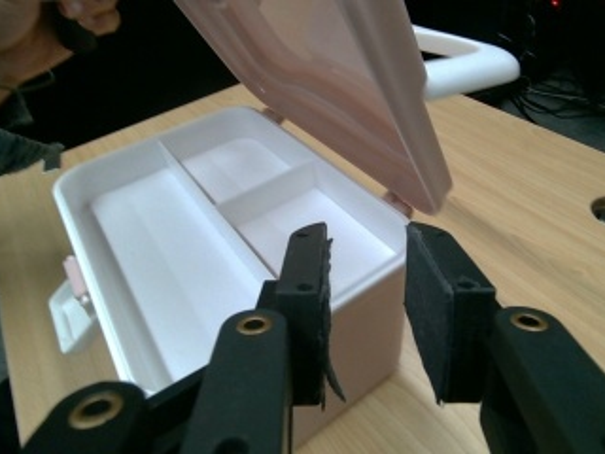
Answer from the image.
- Give a pixel on a white box, and its distance along the optical axis in centimetres. Write "NOT_FOUND" for anything that's not in the picture.
- (220, 235), 26.4 centimeters
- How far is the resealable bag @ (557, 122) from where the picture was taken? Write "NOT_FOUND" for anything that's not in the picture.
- NOT_FOUND
